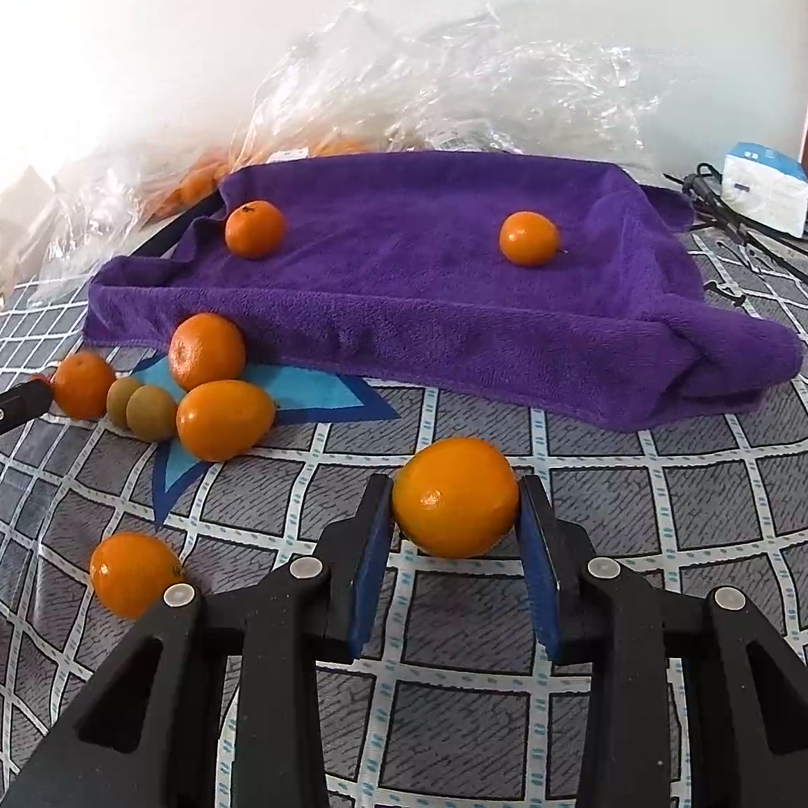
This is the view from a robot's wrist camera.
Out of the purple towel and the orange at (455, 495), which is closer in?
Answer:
The orange.
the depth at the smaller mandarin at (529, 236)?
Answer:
About 21.8 centimeters.
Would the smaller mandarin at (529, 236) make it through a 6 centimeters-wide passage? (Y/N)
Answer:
Y.
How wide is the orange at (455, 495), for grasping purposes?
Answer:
About 3.2 centimeters.
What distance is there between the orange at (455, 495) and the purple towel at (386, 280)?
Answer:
About 15.9 centimeters.
